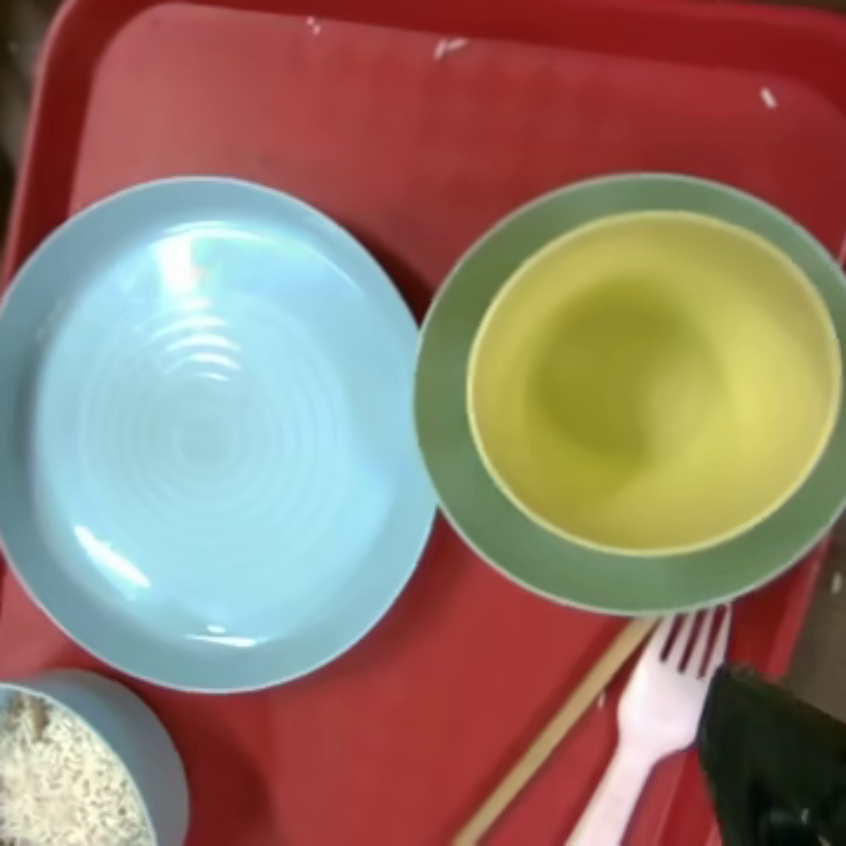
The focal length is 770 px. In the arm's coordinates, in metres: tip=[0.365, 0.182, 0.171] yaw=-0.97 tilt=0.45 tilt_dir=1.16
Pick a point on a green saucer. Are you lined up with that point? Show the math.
Green saucer: at (649, 583)
Where the gripper would land: (447, 519)
Error right in the image ≈ 0.056 m
Error up in the image ≈ -0.016 m
Image right, in the arm's axes = (cos(yaw), sin(yaw)) = (cos(-0.97), sin(-0.97)) = (0.565, -0.825)
Image up, in the arm's axes = (-sin(yaw), cos(yaw)) = (0.825, 0.565)
Move = error right × image right + error up × image up = 0.056 × (0.565, -0.825) + (-0.016) × (0.825, 0.565) = (0.018, -0.055) m
Goal = tip + move = (0.365, 0.182) + (0.018, -0.055) = (0.383, 0.127) m
Length of the move = √(0.018² + (-0.055)²) = 0.058 m
Lined up (within 0.02 m)? 0.058 ≥ 0.02, so no
